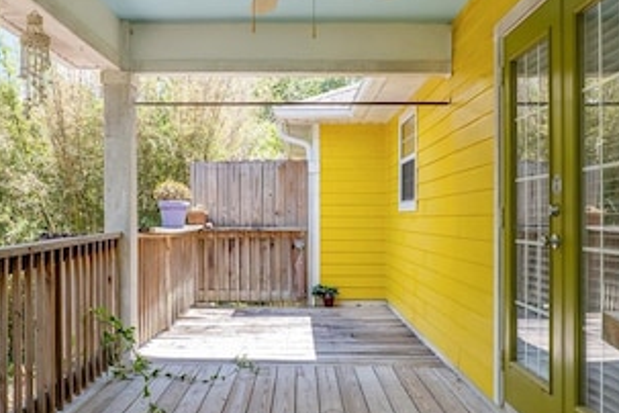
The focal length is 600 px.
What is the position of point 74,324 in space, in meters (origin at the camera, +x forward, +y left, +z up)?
(3.65, 1.46, -0.73)

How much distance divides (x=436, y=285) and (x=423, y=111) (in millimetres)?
1715

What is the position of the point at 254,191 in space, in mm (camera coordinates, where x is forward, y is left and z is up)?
(8207, 766, 202)

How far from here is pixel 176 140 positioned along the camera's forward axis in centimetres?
1089

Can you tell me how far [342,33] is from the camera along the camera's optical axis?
15.4 feet

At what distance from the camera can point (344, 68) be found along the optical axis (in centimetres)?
470

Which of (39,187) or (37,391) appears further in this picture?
(39,187)

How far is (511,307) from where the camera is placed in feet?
11.2

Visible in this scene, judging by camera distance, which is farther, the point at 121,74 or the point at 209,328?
the point at 209,328

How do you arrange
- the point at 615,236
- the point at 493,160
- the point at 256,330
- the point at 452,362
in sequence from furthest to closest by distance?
the point at 256,330 → the point at 452,362 → the point at 493,160 → the point at 615,236

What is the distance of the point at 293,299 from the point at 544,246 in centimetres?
517

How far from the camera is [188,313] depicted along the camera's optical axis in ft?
22.6

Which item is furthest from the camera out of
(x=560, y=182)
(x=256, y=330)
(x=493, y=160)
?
(x=256, y=330)

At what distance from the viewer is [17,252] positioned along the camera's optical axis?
2.86 metres

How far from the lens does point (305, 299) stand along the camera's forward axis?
7.83 meters

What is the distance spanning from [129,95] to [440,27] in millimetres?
2479

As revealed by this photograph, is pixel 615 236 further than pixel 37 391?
No

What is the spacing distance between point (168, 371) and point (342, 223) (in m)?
3.94

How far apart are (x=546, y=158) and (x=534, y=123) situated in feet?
0.89

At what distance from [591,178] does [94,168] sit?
27.6 ft

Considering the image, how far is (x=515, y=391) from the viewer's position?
3.27m

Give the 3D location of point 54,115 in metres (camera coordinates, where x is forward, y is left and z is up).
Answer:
(9.05, 3.91, 1.38)

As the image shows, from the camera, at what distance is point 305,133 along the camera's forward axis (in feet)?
25.9
